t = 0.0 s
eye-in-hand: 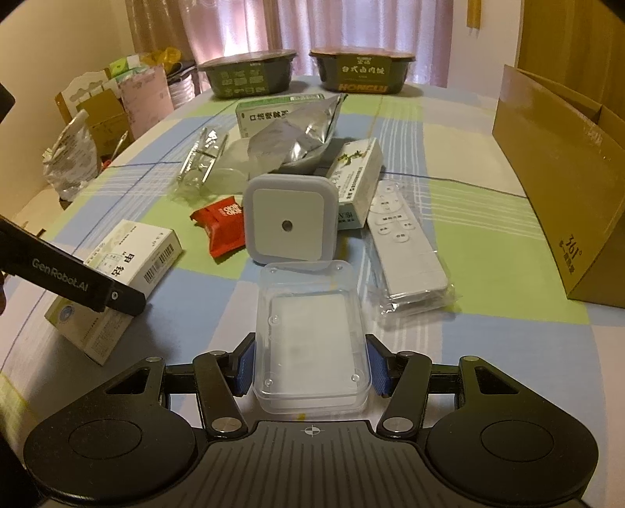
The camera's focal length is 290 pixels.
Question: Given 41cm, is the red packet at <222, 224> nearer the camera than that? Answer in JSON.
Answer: {"value": true}

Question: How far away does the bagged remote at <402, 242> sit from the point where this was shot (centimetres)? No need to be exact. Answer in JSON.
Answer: {"value_cm": 20}

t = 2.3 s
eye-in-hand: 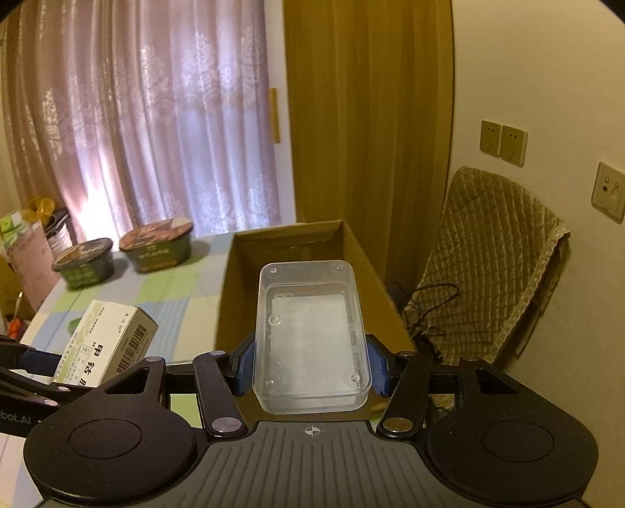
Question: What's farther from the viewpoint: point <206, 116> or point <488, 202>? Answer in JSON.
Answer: {"value": "point <206, 116>"}

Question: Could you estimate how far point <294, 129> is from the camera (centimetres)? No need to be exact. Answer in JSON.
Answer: {"value_cm": 70}

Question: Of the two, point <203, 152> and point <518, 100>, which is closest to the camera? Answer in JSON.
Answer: {"value": "point <518, 100>"}

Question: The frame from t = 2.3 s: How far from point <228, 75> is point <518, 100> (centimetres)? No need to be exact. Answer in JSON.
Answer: {"value_cm": 134}

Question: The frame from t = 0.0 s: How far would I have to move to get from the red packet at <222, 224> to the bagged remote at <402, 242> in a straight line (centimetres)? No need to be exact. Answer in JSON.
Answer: {"value_cm": 14}

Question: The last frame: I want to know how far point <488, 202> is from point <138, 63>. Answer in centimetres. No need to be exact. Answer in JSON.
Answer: {"value_cm": 171}

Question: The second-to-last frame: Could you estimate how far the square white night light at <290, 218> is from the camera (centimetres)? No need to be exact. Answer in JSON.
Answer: {"value_cm": 19}

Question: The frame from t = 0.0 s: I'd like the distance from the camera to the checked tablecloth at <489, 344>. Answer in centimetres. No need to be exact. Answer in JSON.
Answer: {"value_cm": 16}

